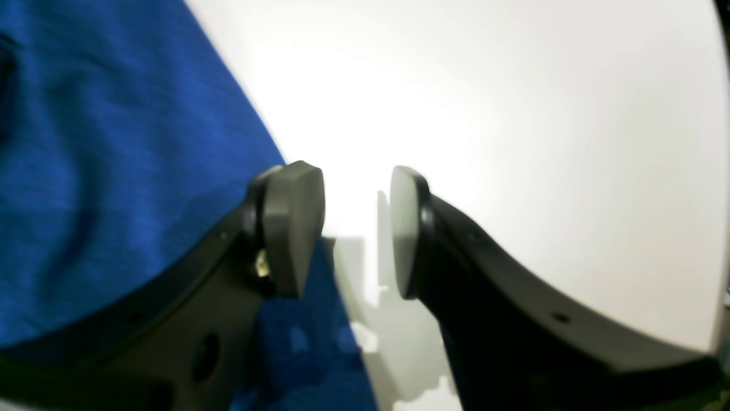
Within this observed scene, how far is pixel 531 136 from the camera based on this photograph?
164mm

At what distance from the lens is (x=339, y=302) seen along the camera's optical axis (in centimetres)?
14.2

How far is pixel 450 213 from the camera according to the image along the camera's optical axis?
8.7cm

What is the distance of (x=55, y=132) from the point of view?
0.407ft

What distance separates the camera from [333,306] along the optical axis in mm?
142

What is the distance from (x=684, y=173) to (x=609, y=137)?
0.058 metres

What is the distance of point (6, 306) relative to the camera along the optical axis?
121mm

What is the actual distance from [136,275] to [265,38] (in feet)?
0.385

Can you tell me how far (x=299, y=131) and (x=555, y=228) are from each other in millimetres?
140

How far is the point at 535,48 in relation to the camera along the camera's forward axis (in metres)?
0.166

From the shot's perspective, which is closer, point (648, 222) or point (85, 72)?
point (85, 72)

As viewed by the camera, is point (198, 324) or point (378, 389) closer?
point (198, 324)

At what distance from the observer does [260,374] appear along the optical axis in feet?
0.442

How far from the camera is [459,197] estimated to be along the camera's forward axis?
155 millimetres

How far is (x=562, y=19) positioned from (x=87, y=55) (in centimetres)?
23.0

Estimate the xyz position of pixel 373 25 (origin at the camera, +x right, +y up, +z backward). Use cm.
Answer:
(0.4, 8.7, -15.0)

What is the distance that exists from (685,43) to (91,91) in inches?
12.55

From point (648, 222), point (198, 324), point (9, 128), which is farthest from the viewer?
point (648, 222)

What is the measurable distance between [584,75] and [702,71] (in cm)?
9.0

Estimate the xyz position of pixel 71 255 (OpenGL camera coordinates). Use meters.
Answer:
(-0.121, -0.020, -0.127)

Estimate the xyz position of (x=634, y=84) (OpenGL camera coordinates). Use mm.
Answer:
(155, 70, -178)

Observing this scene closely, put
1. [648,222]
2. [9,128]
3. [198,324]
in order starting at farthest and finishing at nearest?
[648,222], [9,128], [198,324]
